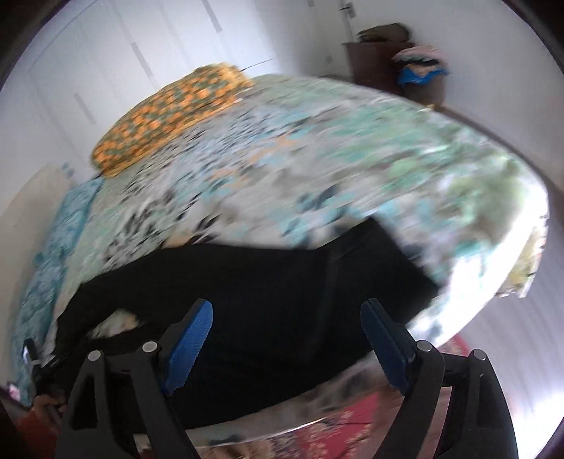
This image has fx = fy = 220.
1. closer one? the point at (471, 237) / the point at (157, 203)
point at (471, 237)
2. Camera-wise, the point at (166, 208) or the point at (382, 256), which is closer?
point at (382, 256)
3. What is the depth value of the point at (231, 391) in cm? Number only.
18.4
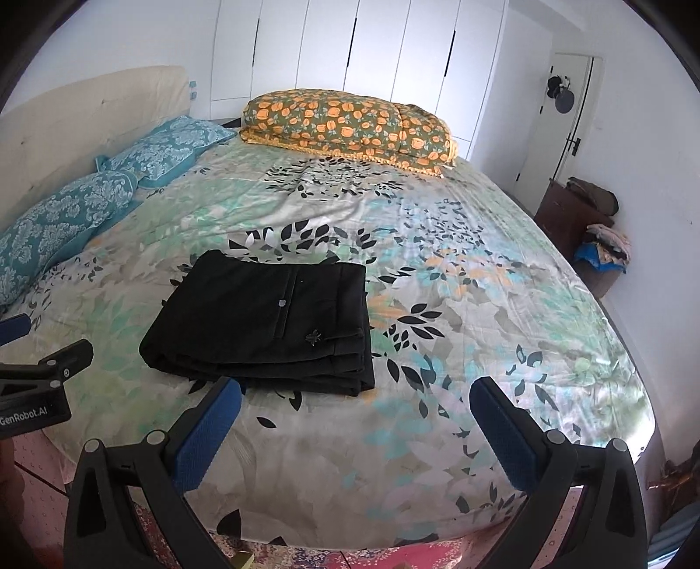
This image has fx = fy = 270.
4. closer one? the point at (504, 422) / the point at (479, 240)
point at (504, 422)
5. Camera-wise, the point at (174, 352) or the point at (274, 476), which is closer?
point at (274, 476)
6. What is the depth value of the point at (330, 469) in cm? Number only.
24.4
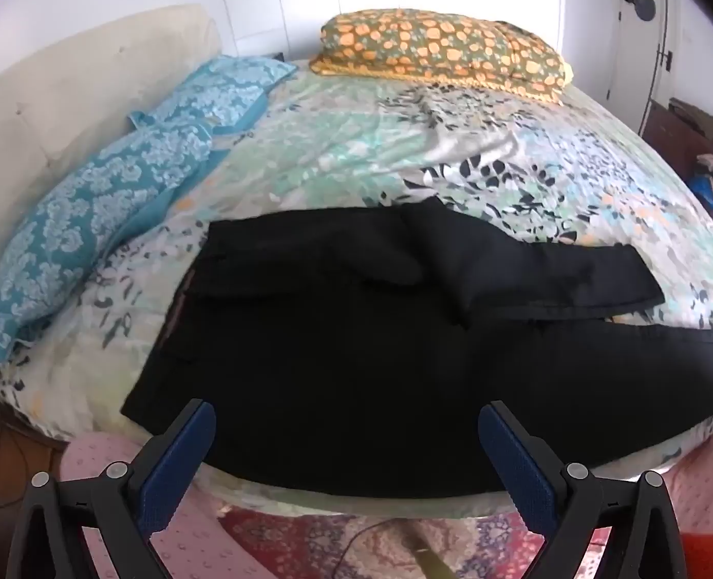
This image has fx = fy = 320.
7. closer one? the point at (201, 356) / the point at (107, 113)
point at (201, 356)
8. Camera-wise, the point at (166, 489) or the point at (425, 161), which is closer?
point at (166, 489)
9. What is the depth value of the point at (490, 473) in cm? Number only.
23.1
